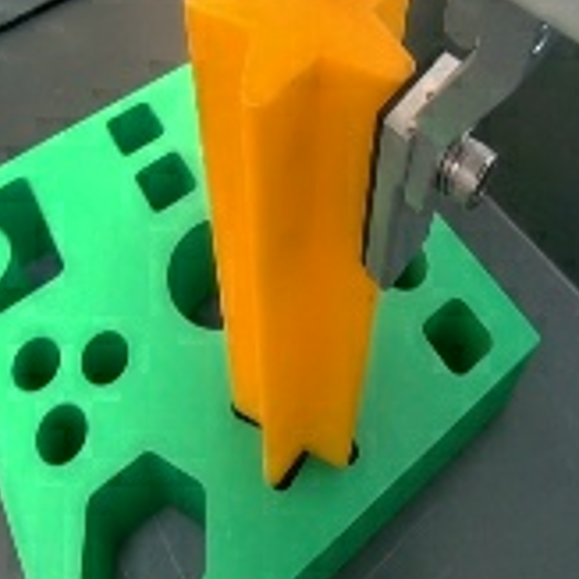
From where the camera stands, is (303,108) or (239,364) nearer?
(303,108)

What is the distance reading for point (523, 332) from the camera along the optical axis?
0.264 m

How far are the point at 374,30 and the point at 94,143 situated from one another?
234mm

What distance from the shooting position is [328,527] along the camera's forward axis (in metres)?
0.221

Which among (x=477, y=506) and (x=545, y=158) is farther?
(x=545, y=158)

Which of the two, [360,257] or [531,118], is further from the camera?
[531,118]

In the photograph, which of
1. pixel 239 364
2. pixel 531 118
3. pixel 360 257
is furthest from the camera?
pixel 531 118

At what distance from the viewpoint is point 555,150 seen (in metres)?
0.316

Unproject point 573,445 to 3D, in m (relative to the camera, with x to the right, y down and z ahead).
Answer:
(0.149, 0.062, 0.292)

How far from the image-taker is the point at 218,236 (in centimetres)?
16.7

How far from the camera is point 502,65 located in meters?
0.096

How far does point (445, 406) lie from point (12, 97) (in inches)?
13.71

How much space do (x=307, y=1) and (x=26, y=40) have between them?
1.275 feet

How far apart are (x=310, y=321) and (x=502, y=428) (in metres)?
0.172

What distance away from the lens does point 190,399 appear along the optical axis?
0.245m

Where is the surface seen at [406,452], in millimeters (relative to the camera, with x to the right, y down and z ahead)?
(50, 52, 236)

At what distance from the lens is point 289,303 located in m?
0.158

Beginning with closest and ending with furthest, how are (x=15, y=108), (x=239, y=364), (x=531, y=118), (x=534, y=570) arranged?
1. (x=239, y=364)
2. (x=534, y=570)
3. (x=531, y=118)
4. (x=15, y=108)

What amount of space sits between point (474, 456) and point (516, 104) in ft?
0.513

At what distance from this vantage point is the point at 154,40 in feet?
1.433

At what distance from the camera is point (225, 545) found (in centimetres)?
21.7

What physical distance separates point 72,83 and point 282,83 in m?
0.351

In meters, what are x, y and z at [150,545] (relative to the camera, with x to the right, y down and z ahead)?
(-0.066, 0.092, 0.263)
